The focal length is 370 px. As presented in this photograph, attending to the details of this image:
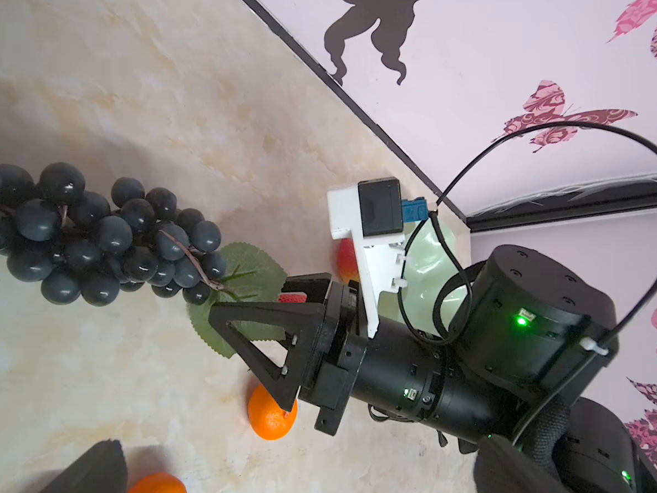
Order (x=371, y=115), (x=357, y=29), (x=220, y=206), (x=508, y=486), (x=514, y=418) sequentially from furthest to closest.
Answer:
(x=371, y=115) > (x=357, y=29) > (x=220, y=206) > (x=514, y=418) > (x=508, y=486)

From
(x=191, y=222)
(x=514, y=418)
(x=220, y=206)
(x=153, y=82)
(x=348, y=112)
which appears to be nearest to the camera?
(x=191, y=222)

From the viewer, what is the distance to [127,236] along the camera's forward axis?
0.18 metres

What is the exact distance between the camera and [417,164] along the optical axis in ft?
2.36

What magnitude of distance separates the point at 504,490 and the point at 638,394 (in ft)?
2.67

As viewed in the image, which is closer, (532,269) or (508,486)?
(508,486)

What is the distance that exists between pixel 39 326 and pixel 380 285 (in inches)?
7.78

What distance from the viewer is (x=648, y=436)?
0.68m

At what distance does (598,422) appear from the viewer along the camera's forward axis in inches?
9.77

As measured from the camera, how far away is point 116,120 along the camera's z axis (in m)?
0.24

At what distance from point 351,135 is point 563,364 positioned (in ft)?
1.17

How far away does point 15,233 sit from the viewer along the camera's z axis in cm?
15.8

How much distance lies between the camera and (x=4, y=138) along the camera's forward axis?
190 millimetres

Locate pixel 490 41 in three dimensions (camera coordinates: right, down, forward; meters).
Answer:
(0.196, -0.234, 0.476)

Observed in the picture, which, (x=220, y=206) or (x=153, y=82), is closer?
(x=153, y=82)

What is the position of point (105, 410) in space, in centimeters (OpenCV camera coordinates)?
(-13.7, 9.4, 21.7)

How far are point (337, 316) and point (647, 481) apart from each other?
209 mm

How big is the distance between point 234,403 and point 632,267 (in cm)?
79.2

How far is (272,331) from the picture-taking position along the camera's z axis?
26.0cm

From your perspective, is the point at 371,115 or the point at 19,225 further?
the point at 371,115

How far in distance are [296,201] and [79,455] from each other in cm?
26.7

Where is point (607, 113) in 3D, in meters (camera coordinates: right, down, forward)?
(0.416, -0.186, 0.598)

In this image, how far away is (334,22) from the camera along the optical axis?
17.17 inches
